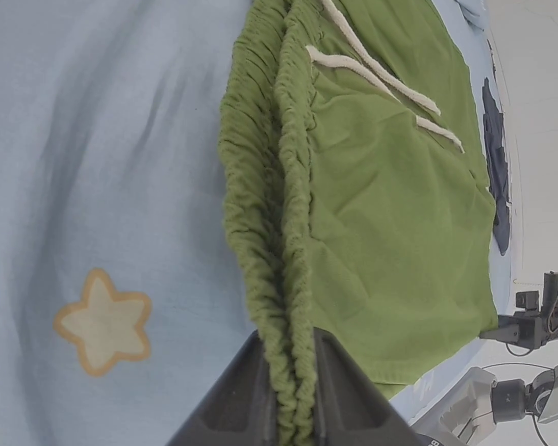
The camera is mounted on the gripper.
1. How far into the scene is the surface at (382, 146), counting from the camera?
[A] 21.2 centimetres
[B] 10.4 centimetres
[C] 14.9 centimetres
[C] 14.9 centimetres
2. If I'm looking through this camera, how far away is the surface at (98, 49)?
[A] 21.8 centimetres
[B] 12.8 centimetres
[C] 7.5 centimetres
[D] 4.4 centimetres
[C] 7.5 centimetres
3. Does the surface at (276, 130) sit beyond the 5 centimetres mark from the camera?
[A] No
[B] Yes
[B] Yes
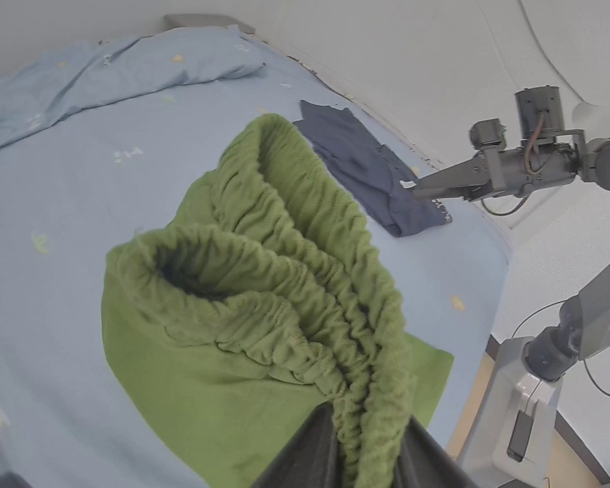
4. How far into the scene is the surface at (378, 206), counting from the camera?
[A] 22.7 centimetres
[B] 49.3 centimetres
[B] 49.3 centimetres
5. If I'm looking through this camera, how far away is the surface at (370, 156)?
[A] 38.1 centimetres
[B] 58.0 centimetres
[B] 58.0 centimetres
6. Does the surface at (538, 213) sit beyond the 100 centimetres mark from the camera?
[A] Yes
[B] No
[B] No
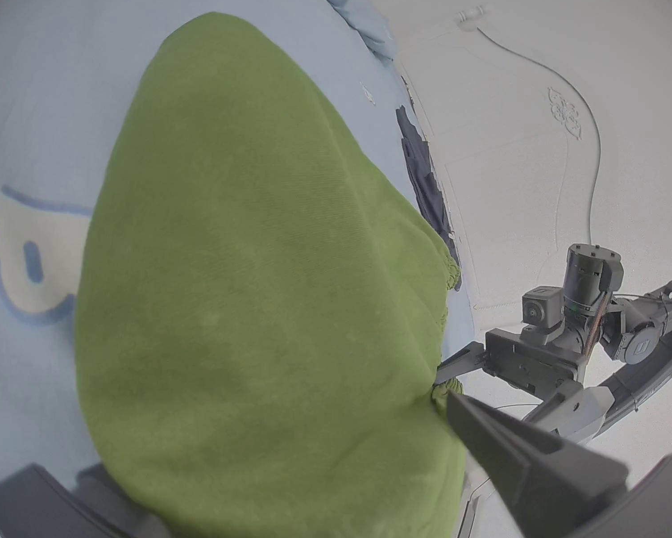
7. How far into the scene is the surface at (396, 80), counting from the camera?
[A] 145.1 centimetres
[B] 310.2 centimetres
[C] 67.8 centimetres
[C] 67.8 centimetres
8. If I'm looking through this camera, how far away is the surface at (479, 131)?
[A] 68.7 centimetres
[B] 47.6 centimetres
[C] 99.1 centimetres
[A] 68.7 centimetres
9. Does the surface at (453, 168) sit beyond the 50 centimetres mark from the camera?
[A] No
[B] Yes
[B] Yes
